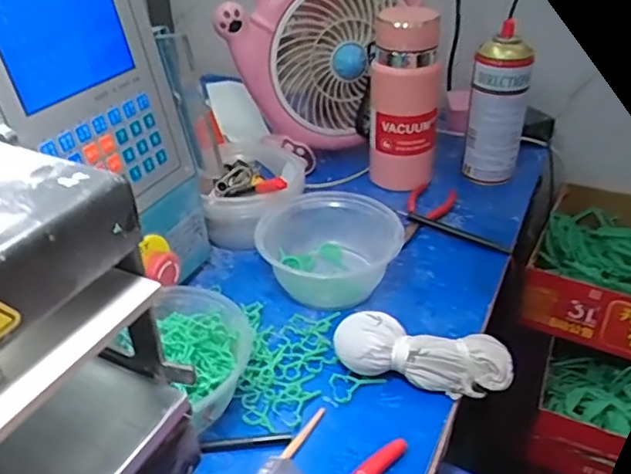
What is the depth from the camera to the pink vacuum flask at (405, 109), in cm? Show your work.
Edges: (407, 5), (404, 191)
True size across the view ≈ 21.7 cm
Size in pixels = √((407 - 404)² + (191 - 5)²) = 186 px
Focal length ≈ 590 px
Distance from the camera = focal length × true size / size in pixels = 590 × 21.7 / 186 = 68.8 cm
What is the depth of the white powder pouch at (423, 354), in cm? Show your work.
Edges: (333, 337), (513, 375)
True size across the view ≈ 14.5 cm
Size in pixels = √((513 - 333)² + (375 - 337)²) = 184 px
Distance from the camera = focal length × true size / size in pixels = 590 × 14.5 / 184 = 46.5 cm
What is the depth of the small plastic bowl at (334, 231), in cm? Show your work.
Edges: (254, 243), (403, 243)
True size across the view ≈ 14.3 cm
Size in pixels = 403 - 254 = 149 px
Distance from the camera = focal length × true size / size in pixels = 590 × 14.3 / 149 = 56.6 cm
